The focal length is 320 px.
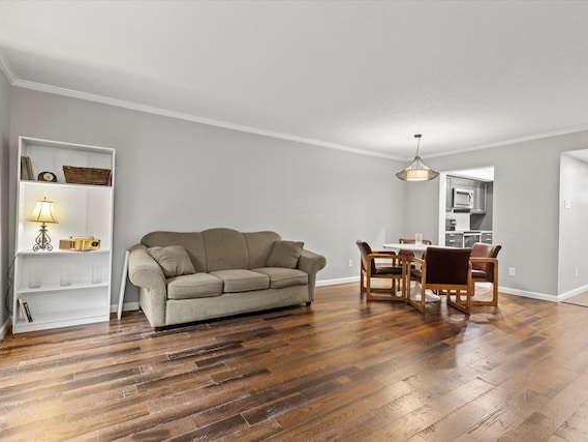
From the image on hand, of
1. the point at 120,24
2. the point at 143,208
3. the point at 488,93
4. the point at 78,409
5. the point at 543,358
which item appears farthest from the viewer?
the point at 143,208

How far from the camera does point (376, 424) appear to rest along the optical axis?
182 centimetres

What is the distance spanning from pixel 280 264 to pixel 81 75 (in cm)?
302

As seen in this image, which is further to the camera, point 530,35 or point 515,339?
point 515,339

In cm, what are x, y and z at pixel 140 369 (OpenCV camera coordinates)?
(-115, 110, 241)

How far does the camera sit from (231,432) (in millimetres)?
1722

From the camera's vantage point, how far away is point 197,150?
436 cm

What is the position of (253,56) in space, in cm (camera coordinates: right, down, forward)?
(-34, -137, 271)

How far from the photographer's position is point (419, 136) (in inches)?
198

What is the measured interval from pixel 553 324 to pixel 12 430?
481cm

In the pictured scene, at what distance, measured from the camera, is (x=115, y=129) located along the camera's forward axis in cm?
383

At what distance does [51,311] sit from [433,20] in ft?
14.3

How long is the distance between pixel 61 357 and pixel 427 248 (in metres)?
3.89

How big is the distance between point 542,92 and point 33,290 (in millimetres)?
5373

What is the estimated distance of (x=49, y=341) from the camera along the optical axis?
2.89 metres

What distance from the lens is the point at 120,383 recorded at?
2.19 metres

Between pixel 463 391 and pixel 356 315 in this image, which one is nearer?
pixel 463 391

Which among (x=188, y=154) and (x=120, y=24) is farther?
(x=188, y=154)

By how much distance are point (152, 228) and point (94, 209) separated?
2.17 ft

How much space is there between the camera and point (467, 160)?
578 centimetres

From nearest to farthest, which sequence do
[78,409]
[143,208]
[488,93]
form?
[78,409] → [488,93] → [143,208]

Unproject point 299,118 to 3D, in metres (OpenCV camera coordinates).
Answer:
(0.07, -1.36, 4.33)

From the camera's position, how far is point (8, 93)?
3.21 m
